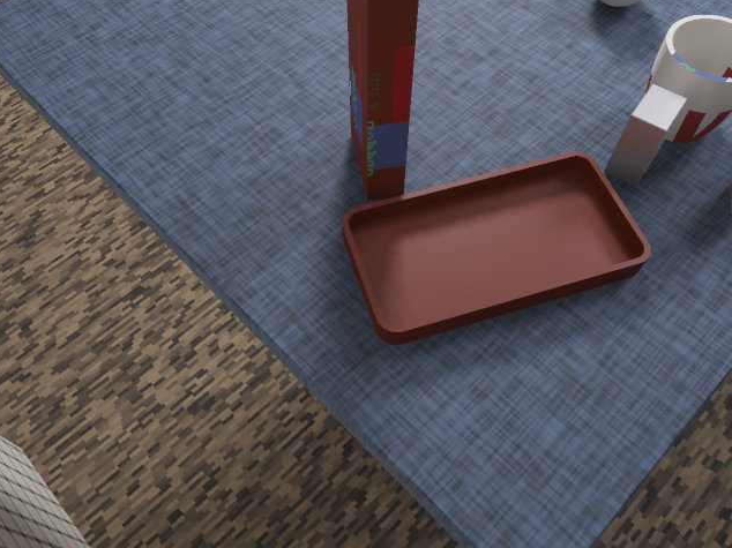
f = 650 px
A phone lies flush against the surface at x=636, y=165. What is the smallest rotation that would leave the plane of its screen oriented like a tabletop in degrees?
approximately 90°

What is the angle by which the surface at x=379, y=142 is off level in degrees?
approximately 90°

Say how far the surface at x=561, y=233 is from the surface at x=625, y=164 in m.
approximately 0.087 metres

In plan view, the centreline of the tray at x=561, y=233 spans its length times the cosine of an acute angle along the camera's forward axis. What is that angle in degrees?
approximately 73°

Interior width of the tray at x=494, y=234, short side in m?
approximately 0.108 metres

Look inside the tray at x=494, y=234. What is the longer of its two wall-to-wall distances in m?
approximately 0.214 metres

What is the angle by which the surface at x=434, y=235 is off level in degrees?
approximately 0°

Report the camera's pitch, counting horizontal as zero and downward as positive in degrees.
approximately 59°

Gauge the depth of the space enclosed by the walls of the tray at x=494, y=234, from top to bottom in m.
approximately 0.017 metres

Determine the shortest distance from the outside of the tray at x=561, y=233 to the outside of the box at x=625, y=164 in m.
approximately 0.017 metres

